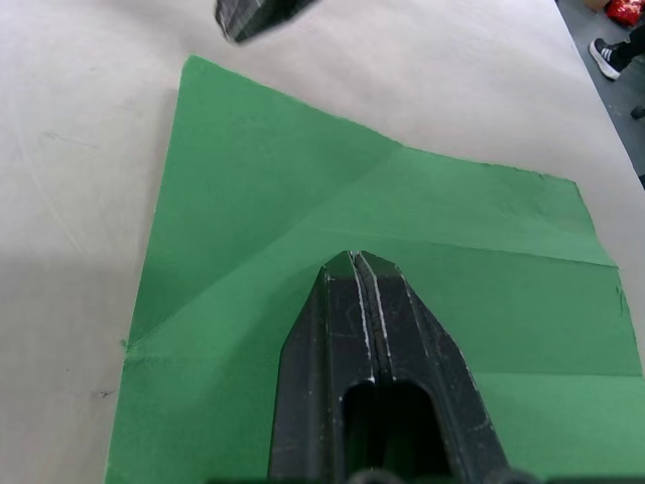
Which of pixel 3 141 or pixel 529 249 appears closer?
pixel 3 141

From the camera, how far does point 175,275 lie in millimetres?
86

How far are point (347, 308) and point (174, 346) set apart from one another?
36 millimetres

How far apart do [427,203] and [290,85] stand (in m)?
0.06

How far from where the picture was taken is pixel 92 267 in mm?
90

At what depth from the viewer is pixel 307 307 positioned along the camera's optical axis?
3.05 inches

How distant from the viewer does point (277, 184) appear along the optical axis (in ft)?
0.35

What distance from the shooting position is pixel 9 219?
3.51 inches

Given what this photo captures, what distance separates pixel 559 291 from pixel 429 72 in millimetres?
107

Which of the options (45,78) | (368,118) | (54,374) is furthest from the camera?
(368,118)

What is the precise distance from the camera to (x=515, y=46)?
20.6cm

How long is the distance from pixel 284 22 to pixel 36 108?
0.226 ft

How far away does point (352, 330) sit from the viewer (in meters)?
0.06

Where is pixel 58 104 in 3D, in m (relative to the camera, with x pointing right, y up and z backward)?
(-0.071, 0.037, -0.105)

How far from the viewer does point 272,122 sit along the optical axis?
11.3 cm

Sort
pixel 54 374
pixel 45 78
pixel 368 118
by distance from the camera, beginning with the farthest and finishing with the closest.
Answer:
pixel 368 118
pixel 45 78
pixel 54 374

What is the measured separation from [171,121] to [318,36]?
7.7cm

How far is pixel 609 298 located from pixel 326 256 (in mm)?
93

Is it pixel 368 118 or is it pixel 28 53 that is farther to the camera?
pixel 368 118

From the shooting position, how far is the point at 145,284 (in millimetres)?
84

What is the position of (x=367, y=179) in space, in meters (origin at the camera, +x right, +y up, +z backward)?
(0.013, 0.018, -0.119)

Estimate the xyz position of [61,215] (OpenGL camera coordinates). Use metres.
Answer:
(-0.062, 0.006, -0.093)

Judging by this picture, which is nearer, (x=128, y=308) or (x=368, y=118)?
(x=128, y=308)
